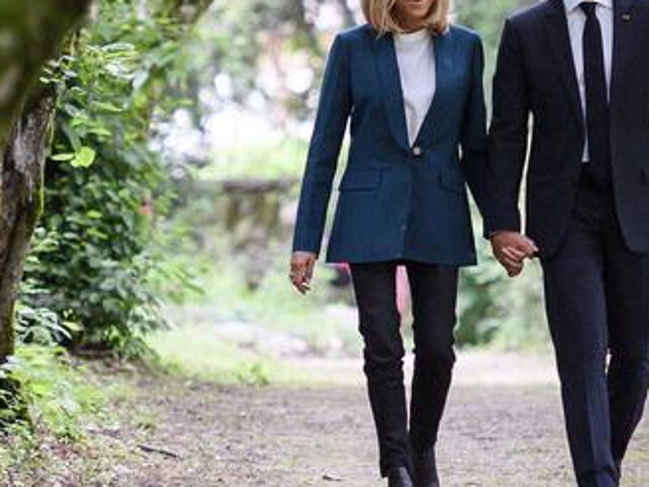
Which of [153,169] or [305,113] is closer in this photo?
[153,169]

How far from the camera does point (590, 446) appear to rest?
34.2 ft

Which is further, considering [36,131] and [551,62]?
[36,131]

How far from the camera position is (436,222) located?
35.5ft

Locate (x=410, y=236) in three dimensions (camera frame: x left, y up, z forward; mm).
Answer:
(-299, 24, 10755)

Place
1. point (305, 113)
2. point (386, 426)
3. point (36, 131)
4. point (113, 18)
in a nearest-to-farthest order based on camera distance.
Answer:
1. point (386, 426)
2. point (36, 131)
3. point (113, 18)
4. point (305, 113)

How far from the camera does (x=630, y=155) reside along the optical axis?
35.2 ft

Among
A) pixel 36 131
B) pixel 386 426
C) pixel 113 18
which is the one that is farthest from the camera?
pixel 113 18

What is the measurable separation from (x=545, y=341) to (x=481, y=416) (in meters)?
19.1

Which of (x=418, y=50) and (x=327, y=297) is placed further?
(x=327, y=297)

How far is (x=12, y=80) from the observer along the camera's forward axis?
20.5 ft

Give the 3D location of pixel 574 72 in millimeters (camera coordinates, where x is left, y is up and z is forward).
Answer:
(-876, 599, 10815)

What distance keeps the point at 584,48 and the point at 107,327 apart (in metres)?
10.9

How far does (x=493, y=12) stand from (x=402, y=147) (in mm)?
30426

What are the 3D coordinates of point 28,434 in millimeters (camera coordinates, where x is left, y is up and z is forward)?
(1240, -800, 13036)

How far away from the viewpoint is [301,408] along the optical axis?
68.3 feet

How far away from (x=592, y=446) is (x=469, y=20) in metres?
32.1

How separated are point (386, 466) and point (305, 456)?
532 cm

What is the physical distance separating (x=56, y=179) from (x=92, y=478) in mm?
7847

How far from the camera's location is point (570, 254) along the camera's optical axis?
10668 mm

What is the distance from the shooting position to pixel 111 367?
69.9 ft

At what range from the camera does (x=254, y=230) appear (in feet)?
164

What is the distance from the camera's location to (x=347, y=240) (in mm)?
10873
